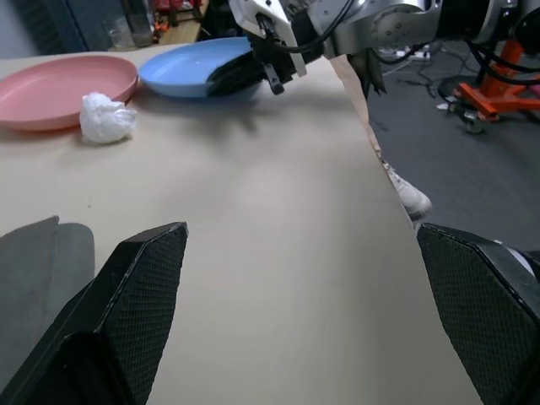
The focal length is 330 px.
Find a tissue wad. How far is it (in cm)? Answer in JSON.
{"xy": [107, 122], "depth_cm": 36.6}
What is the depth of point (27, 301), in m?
0.193
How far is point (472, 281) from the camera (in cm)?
7.4
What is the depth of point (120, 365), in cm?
6.1
